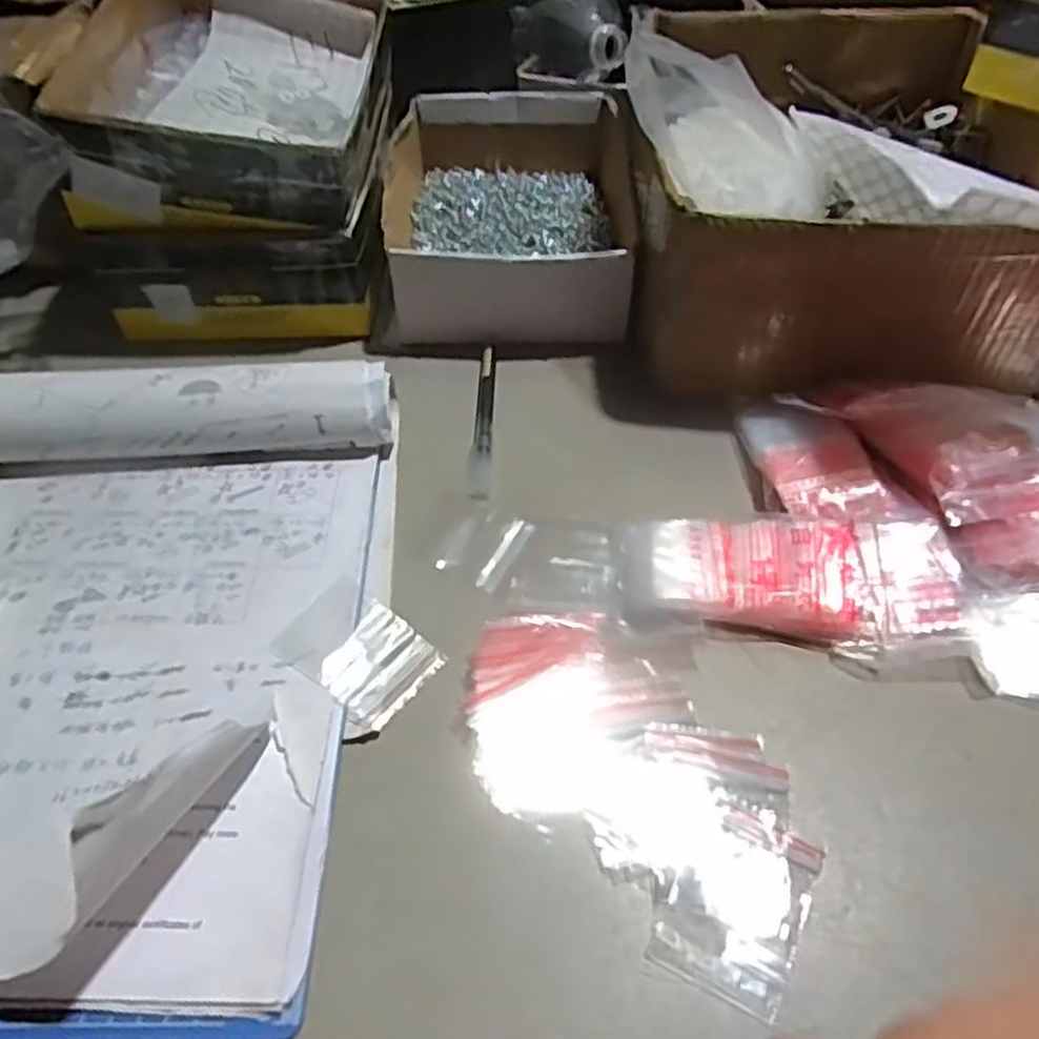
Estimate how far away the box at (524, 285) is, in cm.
60.5
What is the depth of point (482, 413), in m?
0.48
